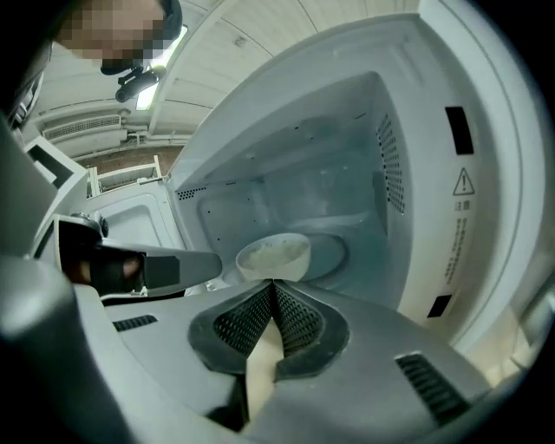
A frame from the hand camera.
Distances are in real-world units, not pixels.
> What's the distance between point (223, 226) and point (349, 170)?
approximately 31.5 cm
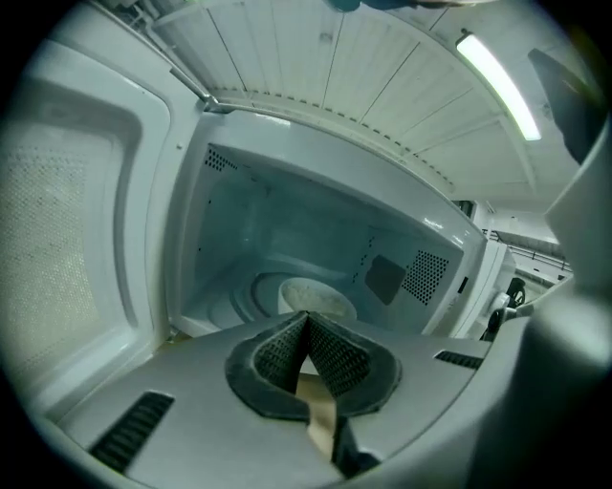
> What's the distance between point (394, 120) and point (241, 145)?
approximately 286.1 cm
